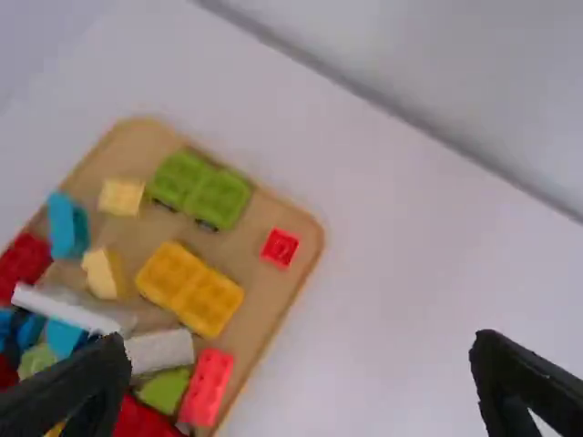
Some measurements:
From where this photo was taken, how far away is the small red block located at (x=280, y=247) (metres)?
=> 0.370 m
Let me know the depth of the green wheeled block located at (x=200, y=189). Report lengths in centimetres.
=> 37.6 cm
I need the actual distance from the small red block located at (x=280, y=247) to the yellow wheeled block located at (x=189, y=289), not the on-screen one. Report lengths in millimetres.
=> 98 mm
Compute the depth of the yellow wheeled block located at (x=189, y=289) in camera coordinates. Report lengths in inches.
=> 13.5 in
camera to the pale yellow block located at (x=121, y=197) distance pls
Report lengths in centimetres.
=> 37.0 cm
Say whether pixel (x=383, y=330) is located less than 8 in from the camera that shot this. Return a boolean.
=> false
